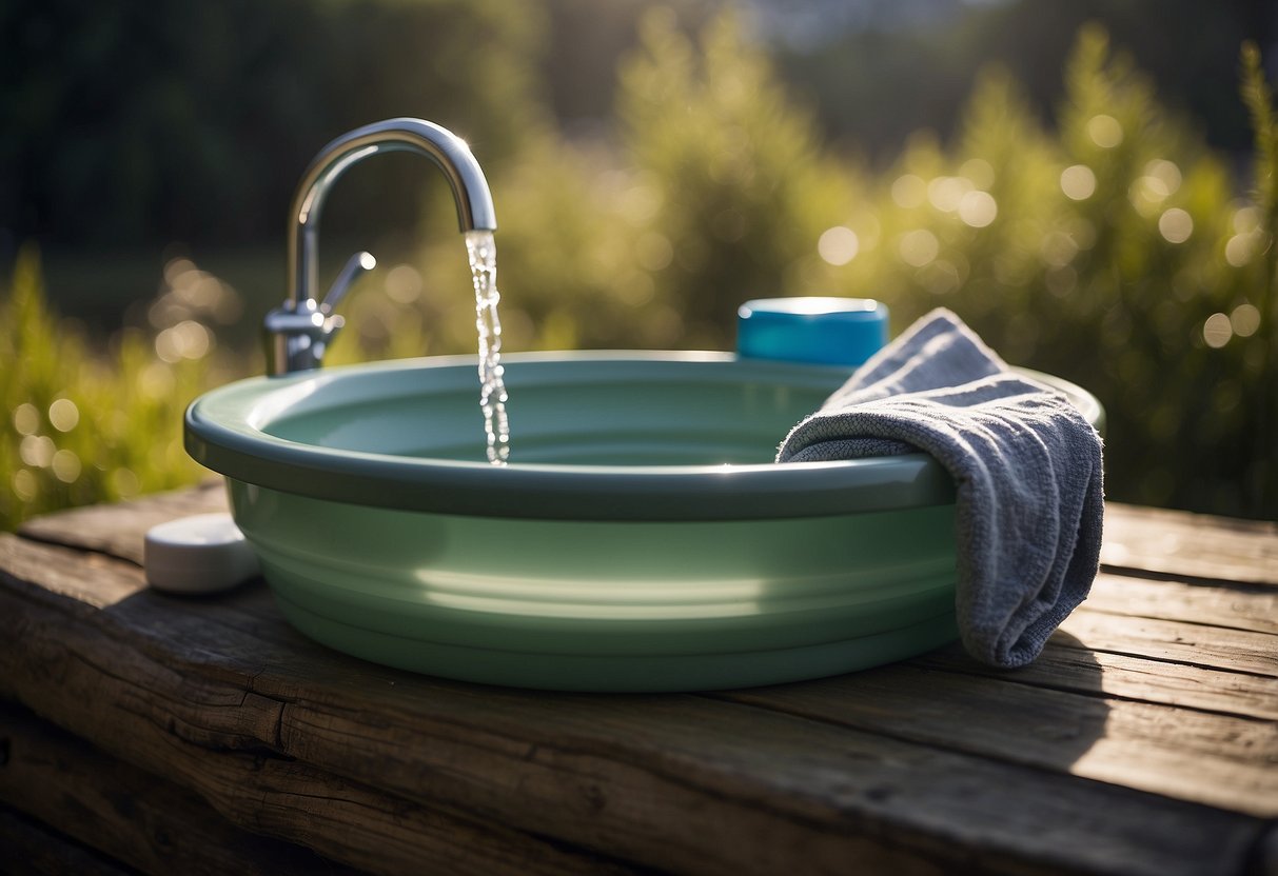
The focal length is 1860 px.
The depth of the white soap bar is 87.6cm.
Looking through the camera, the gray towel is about 71.4cm away.
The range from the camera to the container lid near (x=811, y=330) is 101.1cm.
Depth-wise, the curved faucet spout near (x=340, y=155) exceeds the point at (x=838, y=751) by 20.6cm.
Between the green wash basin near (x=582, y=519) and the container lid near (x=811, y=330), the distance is 35.7cm.
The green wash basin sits 68.4cm from the camera.
